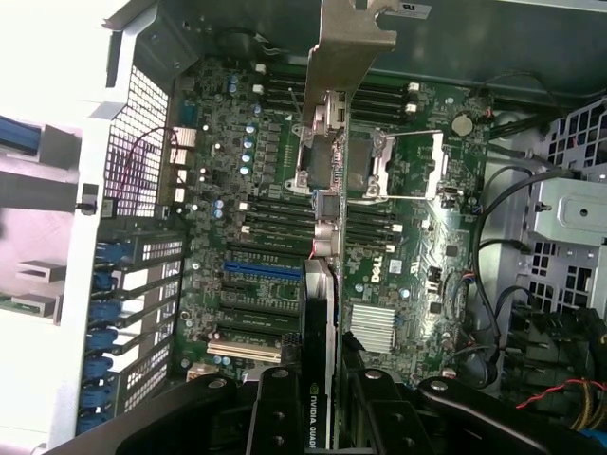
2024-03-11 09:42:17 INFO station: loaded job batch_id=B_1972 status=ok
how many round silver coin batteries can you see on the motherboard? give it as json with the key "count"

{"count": 1}

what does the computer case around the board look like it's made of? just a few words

metal, partly perforated

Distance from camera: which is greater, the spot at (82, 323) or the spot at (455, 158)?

spot at (455, 158)

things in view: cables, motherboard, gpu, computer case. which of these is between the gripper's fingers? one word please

gpu

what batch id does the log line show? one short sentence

the batch id is B_1972.

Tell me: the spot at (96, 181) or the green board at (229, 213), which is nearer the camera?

spot at (96, 181)

